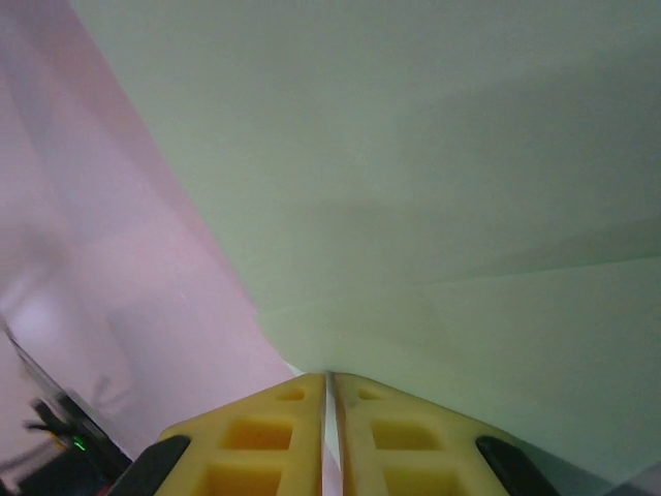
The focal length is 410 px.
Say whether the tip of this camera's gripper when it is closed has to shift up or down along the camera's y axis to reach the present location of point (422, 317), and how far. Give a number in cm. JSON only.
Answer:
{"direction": "up", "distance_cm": 2.2}

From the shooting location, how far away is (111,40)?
0.10 meters

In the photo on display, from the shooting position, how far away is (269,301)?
9.8 centimetres

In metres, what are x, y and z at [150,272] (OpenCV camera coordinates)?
(-0.062, 0.008, 0.140)

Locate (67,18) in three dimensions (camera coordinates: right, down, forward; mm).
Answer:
(-69, -61, 106)

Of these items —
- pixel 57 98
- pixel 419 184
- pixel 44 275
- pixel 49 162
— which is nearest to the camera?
pixel 419 184

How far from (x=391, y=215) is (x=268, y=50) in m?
0.03

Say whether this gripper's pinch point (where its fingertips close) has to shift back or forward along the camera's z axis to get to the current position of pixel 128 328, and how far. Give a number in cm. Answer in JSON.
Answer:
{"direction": "forward", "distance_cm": 9.1}

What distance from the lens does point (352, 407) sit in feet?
0.24

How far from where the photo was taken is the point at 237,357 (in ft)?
0.40

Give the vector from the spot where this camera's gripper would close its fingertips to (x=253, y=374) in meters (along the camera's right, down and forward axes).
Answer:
(-0.024, 0.004, 0.026)

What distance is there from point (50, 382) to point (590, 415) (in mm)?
584

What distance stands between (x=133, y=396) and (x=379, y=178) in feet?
0.76

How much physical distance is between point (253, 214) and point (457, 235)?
0.151 feet

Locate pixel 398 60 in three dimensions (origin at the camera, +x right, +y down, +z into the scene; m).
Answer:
(0.009, -0.025, 0.054)

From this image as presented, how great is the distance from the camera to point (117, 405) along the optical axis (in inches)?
11.00

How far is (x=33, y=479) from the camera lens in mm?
340

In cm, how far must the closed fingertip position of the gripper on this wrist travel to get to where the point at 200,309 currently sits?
5.4

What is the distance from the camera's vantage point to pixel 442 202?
0.190ft

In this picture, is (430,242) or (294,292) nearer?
(430,242)

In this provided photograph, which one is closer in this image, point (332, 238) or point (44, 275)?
point (332, 238)

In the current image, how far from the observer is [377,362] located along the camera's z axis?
8.2 cm

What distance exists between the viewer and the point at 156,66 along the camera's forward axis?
0.294 feet

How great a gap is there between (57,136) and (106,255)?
4.8cm

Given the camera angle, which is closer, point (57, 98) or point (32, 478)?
point (57, 98)

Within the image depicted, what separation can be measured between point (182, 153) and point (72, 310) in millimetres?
205

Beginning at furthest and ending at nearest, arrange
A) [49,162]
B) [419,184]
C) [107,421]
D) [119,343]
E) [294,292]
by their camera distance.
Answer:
1. [107,421]
2. [119,343]
3. [49,162]
4. [294,292]
5. [419,184]
